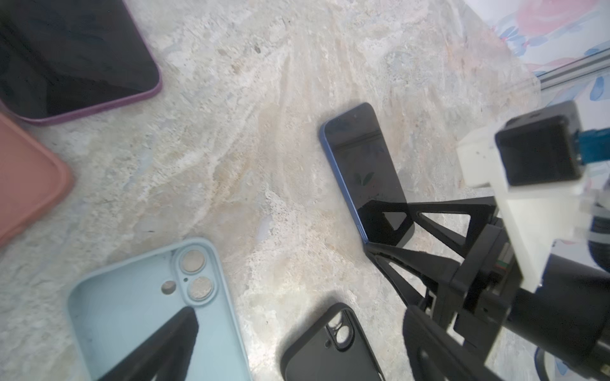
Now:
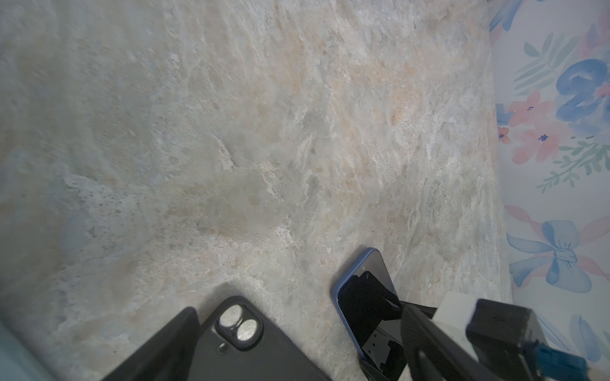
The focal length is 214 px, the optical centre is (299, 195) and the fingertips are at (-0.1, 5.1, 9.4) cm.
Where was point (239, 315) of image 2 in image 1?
[339, 319]
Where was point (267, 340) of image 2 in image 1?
[356, 347]
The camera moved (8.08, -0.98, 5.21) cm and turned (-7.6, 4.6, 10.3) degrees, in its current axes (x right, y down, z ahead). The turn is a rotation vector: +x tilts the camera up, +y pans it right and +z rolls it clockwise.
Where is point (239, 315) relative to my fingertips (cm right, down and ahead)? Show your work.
Match in image 1: (339, 319)
Lens distortion: small
With the camera's turn undone = (339, 319) rotated by (7.6, -4.6, -10.3) degrees = (337, 275)
Parallax in x = 337 - 239 = 98 px
Pixels from centre = 337 - 299 = 38 px
Depth = (focal length * move right - pixels from centre * move ahead) / parallax = (214 * 8.08 - 38 * 5.21) / 98 = (1729.12 - 197.98) / 98 = 1531.14 / 98 = 15.6 cm
Right of the camera ≈ -4.4 cm
Down from the camera ≈ 8.2 cm
From the fingertips = (right, down, depth) - fingertips = (-4.4, 8.2, 15.6) - (-0.1, 5.1, 9.4) = (-4.3, 3.1, 6.2) cm
Between the fingers? no
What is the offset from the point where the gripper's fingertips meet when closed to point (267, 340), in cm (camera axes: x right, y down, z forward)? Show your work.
Match in image 1: (356, 347)
Lens distortion: small
With the camera's turn undone = (356, 347) rotated by (7.6, -4.6, -10.3) degrees = (356, 296)
Parallax in x = 356 - 267 = 89 px
Pixels from centre = 356 - 299 = 57 px
Depth = (focal length * move right - pixels from centre * move ahead) / parallax = (214 * 8.08 - 57 * 5.21) / 89 = (1729.12 - 296.97) / 89 = 1432.15 / 89 = 16.1 cm
Right of the camera ≈ -2.4 cm
Down from the camera ≈ 10.2 cm
From the fingertips = (right, down, depth) - fingertips = (-2.4, 10.2, 16.1) - (-0.1, 5.1, 9.4) = (-2.3, 5.1, 6.7) cm
Between the fingers? no
